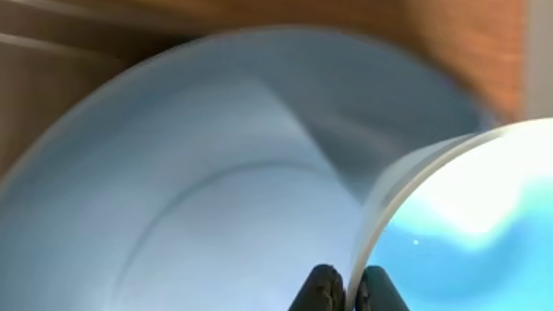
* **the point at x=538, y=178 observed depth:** 133 mm.
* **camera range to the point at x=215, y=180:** 192 mm.
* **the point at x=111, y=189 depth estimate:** 169 mm.
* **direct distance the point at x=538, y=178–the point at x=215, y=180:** 112 mm.
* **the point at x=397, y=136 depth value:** 194 mm.
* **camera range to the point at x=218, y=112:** 178 mm.
